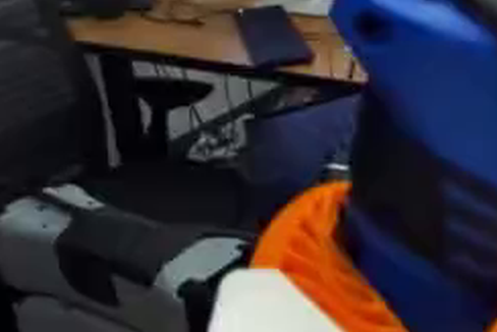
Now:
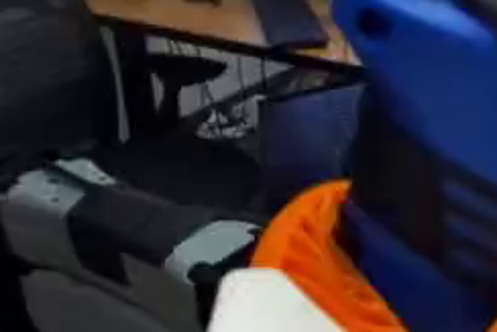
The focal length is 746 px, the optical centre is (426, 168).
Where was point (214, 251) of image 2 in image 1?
[204, 267]
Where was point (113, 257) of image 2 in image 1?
[103, 279]
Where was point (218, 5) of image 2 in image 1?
[203, 26]
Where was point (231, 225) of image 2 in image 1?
[220, 241]
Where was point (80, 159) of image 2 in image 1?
[67, 185]
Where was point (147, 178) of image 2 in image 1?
[139, 202]
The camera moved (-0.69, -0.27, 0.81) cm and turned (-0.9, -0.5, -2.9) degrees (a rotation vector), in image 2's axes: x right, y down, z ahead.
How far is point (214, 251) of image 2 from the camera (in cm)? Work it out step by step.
Same point in image 1: (204, 267)
Lens distortion: small
Corrected for the turn = (204, 267) rotated by (0.9, 0.5, 2.9) degrees = (207, 244)
Shift in x = 207 - 214 = -7 px, too small to triangulate
Depth by eye ≈ 41.5 cm
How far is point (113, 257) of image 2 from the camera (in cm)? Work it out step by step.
Same point in image 1: (103, 279)
Lens distortion: small
Corrected for the turn = (103, 279) rotated by (0.9, 0.5, 2.9) degrees = (106, 250)
Shift in x = 106 - 113 = -7 px, too small to triangulate
Depth by eye ≈ 44.1 cm
